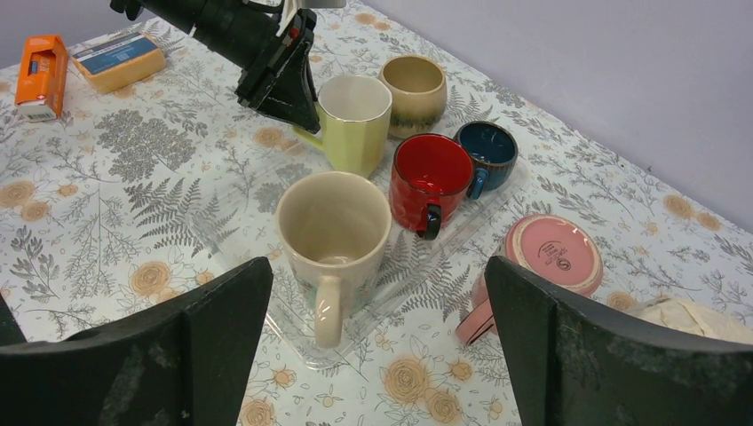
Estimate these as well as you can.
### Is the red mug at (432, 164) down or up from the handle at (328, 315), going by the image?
up

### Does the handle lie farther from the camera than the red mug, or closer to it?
closer

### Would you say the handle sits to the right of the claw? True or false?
false

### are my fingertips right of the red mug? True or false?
false

